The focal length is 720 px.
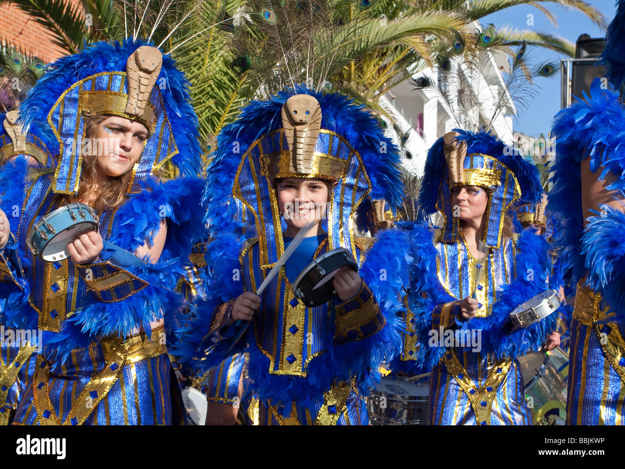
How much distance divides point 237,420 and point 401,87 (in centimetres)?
2001

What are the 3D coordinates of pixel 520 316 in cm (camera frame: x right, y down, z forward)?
(108, 43, 375)

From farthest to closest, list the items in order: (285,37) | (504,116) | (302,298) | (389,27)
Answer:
(389,27), (504,116), (285,37), (302,298)

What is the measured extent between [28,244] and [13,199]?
51 centimetres

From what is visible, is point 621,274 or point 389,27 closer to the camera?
point 621,274

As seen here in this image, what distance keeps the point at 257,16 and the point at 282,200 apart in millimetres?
2024

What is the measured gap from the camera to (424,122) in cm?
2159

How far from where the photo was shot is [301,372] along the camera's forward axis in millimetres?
2830

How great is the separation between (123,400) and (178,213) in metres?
0.80

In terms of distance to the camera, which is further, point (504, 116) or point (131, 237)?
point (504, 116)

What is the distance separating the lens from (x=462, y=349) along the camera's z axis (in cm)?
398

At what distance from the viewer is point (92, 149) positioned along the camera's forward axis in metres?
2.92

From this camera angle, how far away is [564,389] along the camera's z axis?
503 centimetres

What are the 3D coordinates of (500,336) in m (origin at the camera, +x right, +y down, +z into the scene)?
(1.03, 0.56, 3.94)

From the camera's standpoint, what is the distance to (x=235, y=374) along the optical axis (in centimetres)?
387

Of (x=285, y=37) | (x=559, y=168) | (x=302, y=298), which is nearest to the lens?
(x=302, y=298)

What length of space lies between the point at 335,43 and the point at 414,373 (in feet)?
9.54

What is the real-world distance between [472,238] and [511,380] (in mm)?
847

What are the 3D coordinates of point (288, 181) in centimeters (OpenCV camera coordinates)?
(-10, -22, 298)

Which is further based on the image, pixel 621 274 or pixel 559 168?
pixel 559 168

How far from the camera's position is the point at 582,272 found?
2917 mm

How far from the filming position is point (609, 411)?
276cm

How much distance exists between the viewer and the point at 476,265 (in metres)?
4.15
